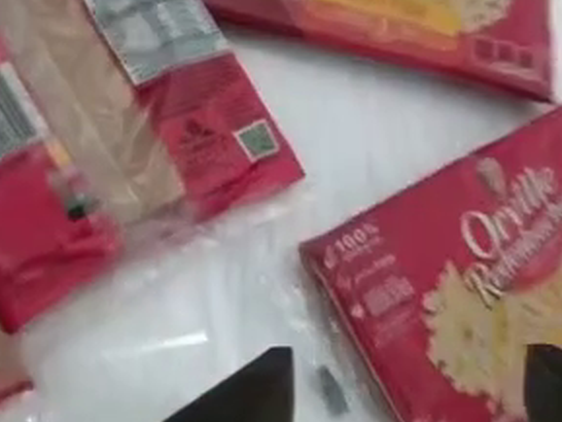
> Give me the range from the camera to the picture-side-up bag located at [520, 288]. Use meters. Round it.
0.22 meters.
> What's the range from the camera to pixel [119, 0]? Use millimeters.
220 millimeters.
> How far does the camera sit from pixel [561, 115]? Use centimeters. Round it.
24 centimeters.
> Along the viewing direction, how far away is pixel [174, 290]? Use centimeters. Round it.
21 centimeters.
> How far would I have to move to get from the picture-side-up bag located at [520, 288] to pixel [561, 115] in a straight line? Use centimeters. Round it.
8 centimeters.
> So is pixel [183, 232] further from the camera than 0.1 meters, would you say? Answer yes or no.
Yes.
